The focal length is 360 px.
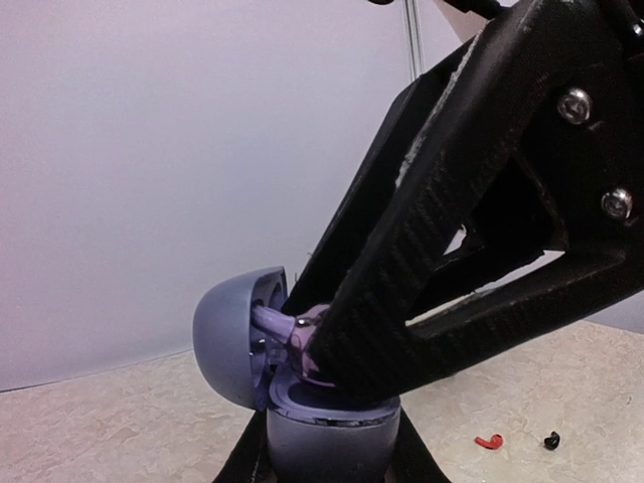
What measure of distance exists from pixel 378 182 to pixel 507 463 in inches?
14.28

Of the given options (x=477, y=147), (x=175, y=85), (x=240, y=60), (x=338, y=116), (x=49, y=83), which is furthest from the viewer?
(x=338, y=116)

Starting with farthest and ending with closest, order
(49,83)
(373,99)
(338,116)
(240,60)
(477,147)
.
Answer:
(373,99) → (338,116) → (240,60) → (49,83) → (477,147)

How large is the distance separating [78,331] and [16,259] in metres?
0.167

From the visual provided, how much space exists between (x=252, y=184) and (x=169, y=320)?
0.303 meters

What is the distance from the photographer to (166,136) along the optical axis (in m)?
0.562

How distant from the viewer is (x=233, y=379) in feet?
0.197

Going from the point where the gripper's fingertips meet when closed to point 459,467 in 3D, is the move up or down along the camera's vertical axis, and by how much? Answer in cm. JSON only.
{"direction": "down", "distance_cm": 18.2}

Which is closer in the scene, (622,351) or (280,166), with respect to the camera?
(622,351)

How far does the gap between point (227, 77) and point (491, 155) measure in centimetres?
66.8

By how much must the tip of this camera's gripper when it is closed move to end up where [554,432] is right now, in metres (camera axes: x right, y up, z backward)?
(0.265, -0.167, -0.213)

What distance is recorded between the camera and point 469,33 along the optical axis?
0.095 meters

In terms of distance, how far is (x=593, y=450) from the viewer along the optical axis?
26.5 cm

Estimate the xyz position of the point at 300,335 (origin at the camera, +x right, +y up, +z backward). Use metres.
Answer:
(-0.004, -0.017, -0.065)

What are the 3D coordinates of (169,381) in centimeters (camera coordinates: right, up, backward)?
(-23.7, -21.6, -48.6)

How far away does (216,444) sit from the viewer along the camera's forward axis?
1.166 ft

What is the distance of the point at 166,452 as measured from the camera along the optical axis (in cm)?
33.4

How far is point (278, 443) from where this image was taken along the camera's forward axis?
0.201 feet

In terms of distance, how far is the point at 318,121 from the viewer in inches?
29.24

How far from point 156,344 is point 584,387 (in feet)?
2.334

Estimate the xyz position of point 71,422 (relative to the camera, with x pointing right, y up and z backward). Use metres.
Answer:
(-0.345, -0.247, -0.359)

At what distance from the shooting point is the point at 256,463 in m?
0.065

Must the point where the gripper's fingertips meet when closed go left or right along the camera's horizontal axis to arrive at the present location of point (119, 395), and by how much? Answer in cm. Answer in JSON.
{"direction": "left", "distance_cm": 30.5}

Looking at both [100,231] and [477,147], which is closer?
[477,147]

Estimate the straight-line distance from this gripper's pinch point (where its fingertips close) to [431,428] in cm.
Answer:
34.5

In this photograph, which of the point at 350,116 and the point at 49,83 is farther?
the point at 350,116

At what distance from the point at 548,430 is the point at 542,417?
27 millimetres
